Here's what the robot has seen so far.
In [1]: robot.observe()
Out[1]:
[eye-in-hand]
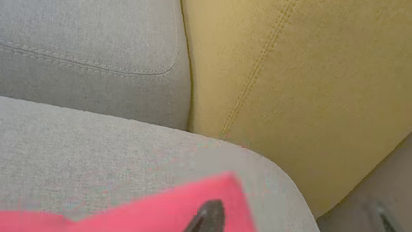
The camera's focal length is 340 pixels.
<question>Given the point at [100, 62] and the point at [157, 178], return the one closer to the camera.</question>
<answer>The point at [157, 178]</answer>
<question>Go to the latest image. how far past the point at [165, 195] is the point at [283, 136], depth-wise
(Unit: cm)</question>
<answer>18.1 centimeters</answer>
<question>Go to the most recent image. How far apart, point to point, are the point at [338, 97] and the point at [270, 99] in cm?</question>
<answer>8.4 centimeters</answer>
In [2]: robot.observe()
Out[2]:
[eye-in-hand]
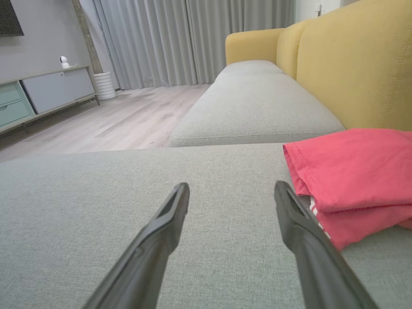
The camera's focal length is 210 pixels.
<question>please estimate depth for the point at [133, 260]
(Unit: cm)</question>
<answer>6.4 centimeters</answer>
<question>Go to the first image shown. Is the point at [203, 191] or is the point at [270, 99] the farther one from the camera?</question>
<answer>The point at [270, 99]</answer>
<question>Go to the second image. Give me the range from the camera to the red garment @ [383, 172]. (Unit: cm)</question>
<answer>20.5 centimeters</answer>
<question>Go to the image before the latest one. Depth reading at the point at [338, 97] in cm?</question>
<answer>41.0 centimeters</answer>
